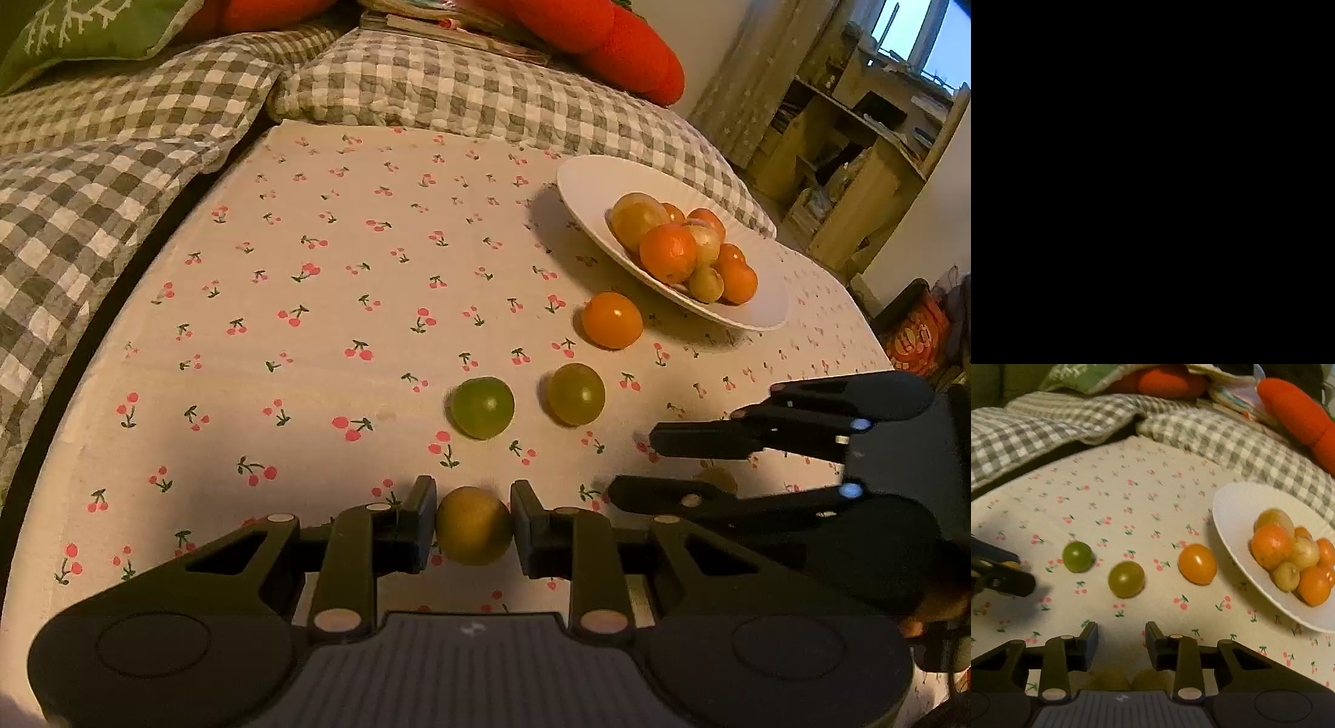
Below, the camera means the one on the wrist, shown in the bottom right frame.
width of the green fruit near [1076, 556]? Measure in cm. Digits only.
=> 2.7
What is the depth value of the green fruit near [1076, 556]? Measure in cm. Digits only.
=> 19.0
